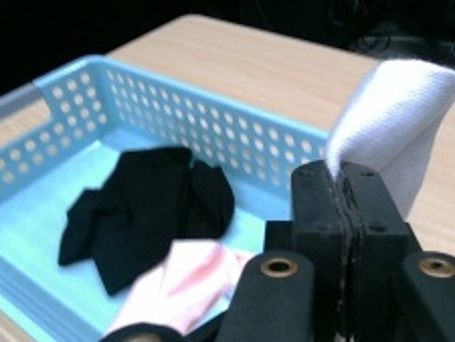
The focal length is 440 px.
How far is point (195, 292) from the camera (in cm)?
29.7
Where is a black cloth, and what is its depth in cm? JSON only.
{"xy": [146, 205], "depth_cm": 36.0}
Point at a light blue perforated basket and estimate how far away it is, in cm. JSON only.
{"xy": [122, 98], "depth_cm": 43.3}
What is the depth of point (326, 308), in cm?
8.3
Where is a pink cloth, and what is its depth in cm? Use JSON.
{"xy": [183, 284], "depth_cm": 29.8}
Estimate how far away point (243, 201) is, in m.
0.382
